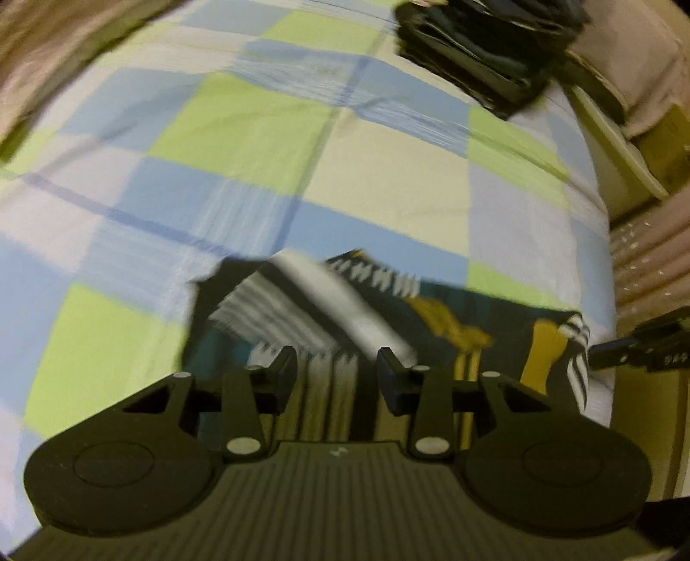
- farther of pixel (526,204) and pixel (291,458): pixel (526,204)
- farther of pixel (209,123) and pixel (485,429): pixel (209,123)
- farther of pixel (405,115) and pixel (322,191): pixel (405,115)
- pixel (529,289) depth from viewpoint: 290 millimeters
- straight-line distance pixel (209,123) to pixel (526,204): 372 millimeters
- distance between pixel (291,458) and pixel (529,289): 307 millimeters
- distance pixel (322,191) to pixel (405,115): 167 millimeters
